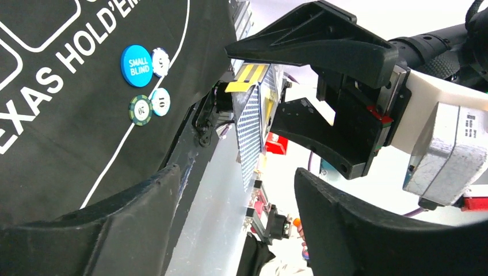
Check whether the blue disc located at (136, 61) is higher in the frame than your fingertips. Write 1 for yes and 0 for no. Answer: 1
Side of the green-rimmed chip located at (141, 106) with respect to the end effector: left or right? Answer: left
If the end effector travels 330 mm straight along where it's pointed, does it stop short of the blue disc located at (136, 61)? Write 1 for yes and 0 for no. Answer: 0
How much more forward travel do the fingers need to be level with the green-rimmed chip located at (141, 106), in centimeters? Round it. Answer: 16 cm
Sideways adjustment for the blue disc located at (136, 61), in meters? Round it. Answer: 0.12 m left
